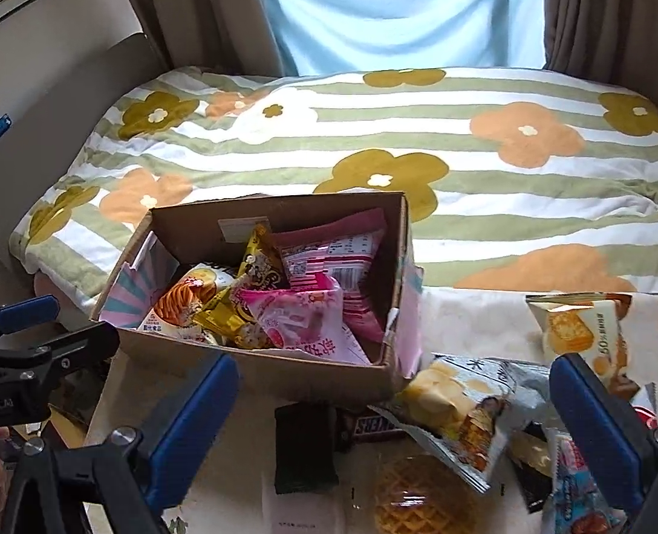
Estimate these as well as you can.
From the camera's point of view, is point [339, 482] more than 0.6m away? No.
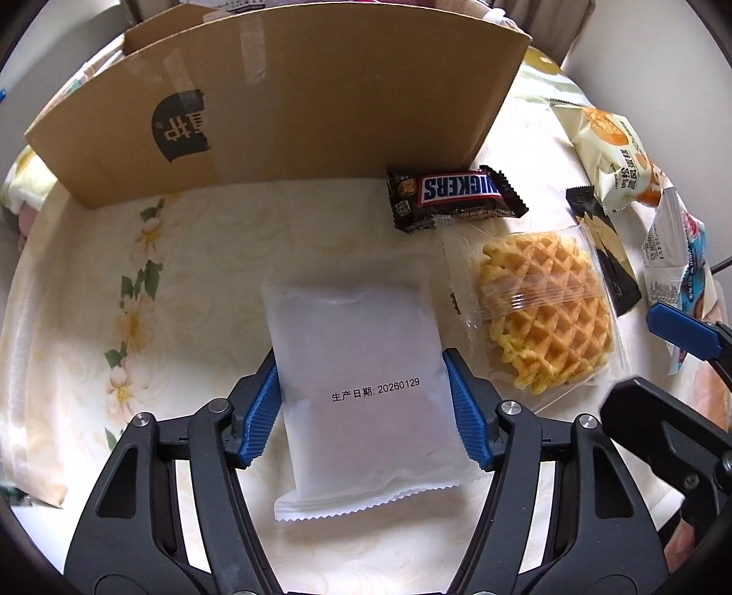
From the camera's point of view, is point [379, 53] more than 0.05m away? Yes.
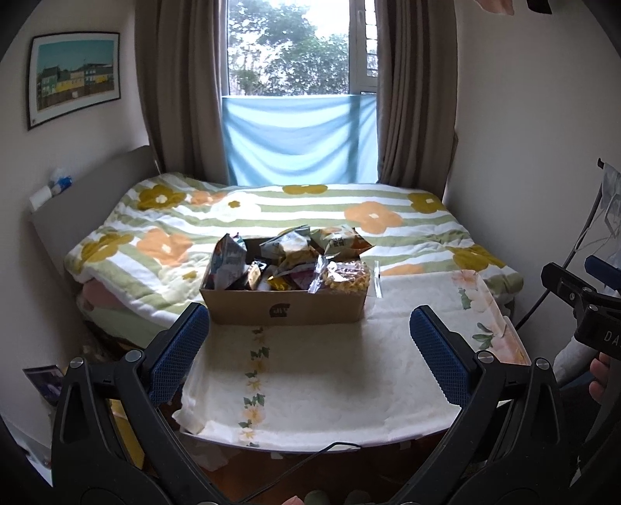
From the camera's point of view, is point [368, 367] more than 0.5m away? No.
